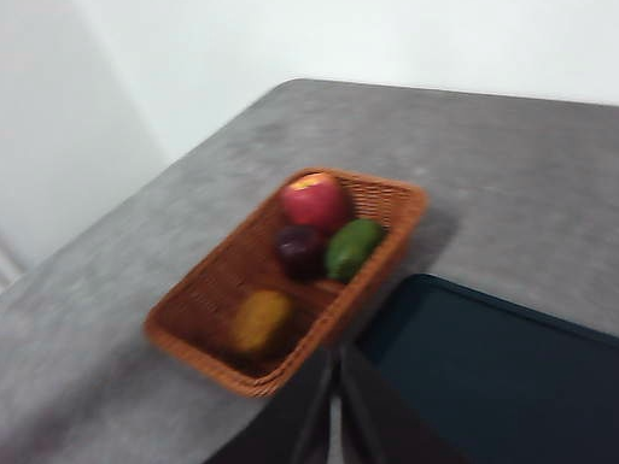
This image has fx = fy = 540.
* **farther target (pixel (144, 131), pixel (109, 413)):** Pixel (144, 131).
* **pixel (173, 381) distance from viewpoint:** 57cm.
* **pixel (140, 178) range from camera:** 163cm.
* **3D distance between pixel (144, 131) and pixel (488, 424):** 138cm.
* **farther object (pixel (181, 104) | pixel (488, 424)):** Pixel (181, 104).
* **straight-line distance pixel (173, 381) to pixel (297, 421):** 51cm.
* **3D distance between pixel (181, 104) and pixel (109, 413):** 100cm.
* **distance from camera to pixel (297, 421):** 9cm.
